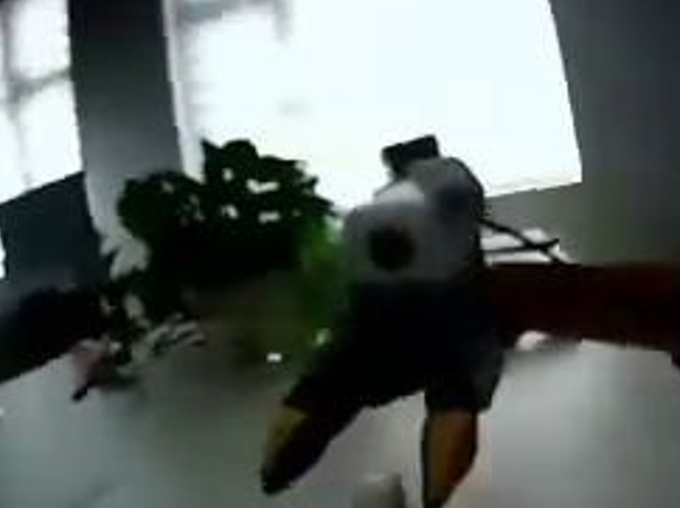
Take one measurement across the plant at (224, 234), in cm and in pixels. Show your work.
Real span ≈ 23.0 cm
Opposite edges: (218, 148), (228, 288)
Span in the image = √((228 − 218)² + (288 − 148)²) = 140 px
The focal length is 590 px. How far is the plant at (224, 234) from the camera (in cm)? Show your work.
Depth = focal length × real span / span in the image = 590 × 23.0 / 140 = 96.9 cm
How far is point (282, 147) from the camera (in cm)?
255.7
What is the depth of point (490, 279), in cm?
36.4
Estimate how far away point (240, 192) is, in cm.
92.1
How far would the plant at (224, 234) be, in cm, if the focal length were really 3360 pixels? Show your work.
Depth = focal length × real span / span in the image = 3360 × 23.0 / 140 = 552.0 cm
